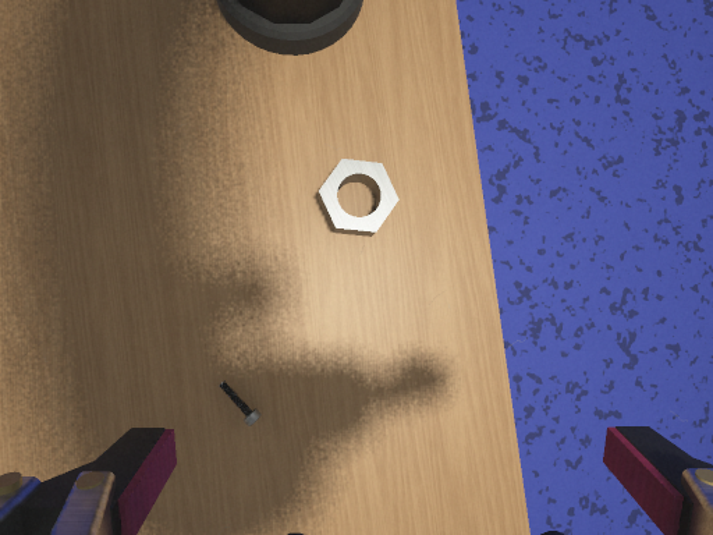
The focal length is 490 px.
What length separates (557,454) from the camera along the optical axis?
0.292 m

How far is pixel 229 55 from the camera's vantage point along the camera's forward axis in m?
0.284

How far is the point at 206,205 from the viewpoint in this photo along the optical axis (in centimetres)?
27.8

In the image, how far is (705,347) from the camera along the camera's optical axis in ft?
1.004

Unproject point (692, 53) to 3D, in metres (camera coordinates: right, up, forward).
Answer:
(0.219, 0.139, 0.318)

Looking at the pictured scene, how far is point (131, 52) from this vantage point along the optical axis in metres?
0.278

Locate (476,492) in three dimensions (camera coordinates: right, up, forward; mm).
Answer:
(70, -131, 284)

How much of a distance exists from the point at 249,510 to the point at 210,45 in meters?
0.265

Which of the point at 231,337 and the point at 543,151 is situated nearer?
the point at 231,337

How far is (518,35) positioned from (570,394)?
8.84 inches

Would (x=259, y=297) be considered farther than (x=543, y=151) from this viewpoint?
No

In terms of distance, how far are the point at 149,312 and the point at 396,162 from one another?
0.165 m

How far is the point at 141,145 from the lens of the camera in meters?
0.276

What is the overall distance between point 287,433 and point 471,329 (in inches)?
4.81

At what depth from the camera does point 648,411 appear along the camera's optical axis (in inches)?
11.80

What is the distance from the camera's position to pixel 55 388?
26.3cm
